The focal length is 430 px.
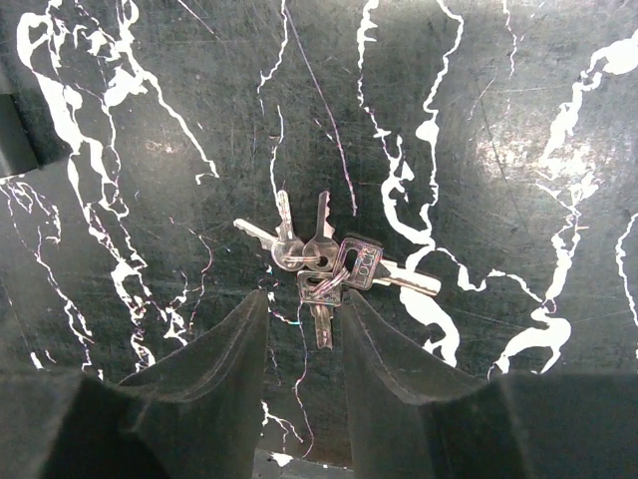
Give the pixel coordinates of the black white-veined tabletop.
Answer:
(533,99)

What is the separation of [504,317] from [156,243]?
0.148 meters

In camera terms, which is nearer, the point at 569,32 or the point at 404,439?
the point at 404,439

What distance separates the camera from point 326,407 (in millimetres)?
210

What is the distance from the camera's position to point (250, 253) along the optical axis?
180 millimetres

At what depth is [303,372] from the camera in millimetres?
203

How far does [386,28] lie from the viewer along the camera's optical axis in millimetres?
133

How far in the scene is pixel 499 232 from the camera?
153mm

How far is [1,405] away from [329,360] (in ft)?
0.566

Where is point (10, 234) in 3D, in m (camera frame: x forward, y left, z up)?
(0.205, 0.150, 0.003)

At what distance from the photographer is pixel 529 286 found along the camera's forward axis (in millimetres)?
160

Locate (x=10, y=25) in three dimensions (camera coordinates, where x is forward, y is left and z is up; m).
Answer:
(0.158, 0.116, 0.080)

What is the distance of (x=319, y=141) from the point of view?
0.153 m

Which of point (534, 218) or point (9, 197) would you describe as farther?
point (9, 197)

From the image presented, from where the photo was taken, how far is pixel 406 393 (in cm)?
6.9

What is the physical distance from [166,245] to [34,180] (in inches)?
2.61

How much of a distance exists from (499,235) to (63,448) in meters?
0.146

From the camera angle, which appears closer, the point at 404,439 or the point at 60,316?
the point at 404,439
